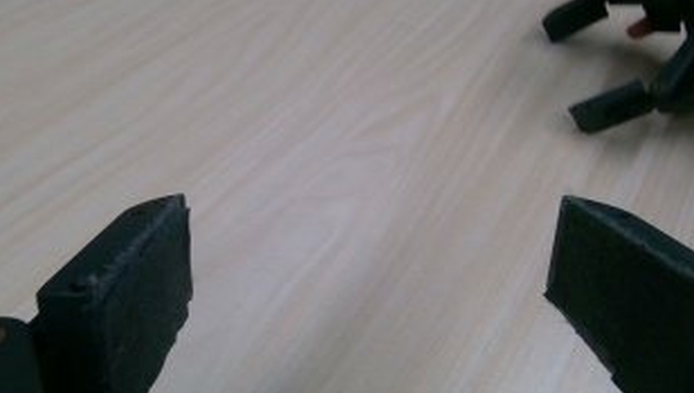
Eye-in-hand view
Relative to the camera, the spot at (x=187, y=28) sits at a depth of 340 millimetres.
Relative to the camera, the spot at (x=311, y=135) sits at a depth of 289 millimetres.
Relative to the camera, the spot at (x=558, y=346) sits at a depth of 228 millimetres.
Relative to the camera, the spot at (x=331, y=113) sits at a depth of 302 millimetres.
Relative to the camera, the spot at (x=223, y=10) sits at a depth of 355 millimetres.
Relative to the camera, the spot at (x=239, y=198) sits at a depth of 258 millimetres.
